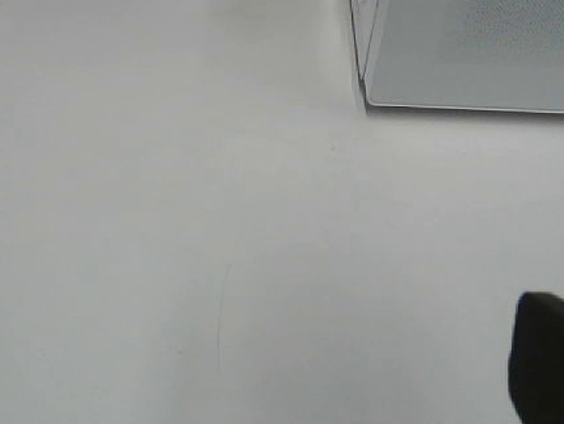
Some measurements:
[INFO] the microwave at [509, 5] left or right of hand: right
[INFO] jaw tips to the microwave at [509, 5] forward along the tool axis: 36.4 cm
